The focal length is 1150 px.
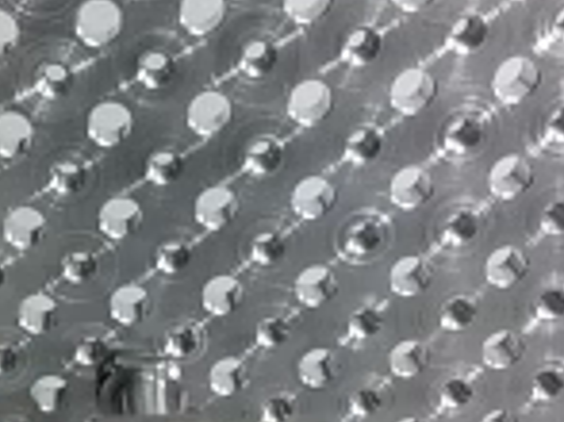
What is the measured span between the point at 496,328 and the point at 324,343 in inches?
1.47

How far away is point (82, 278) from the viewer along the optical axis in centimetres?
24.0

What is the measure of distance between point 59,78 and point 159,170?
0.089 feet

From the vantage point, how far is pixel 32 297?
240mm

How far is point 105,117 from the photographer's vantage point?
22.9cm

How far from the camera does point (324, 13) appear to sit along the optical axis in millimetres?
228

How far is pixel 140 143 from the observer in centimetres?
23.2

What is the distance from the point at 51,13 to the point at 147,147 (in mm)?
32

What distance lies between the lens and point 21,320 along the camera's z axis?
24.2 centimetres

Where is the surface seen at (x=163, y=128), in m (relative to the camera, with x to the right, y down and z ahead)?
(-0.024, -0.016, 0.231)

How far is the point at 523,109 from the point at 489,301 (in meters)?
0.04

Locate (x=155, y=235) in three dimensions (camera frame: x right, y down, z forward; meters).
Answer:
(-0.026, 0.005, 0.239)

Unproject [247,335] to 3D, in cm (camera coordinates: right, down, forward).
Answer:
(-0.7, 2.7, 25.1)

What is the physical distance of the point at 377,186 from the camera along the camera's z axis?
24.3 centimetres

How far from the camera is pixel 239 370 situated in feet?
0.83

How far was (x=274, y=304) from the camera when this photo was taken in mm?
249

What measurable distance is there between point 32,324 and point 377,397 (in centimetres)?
7.9
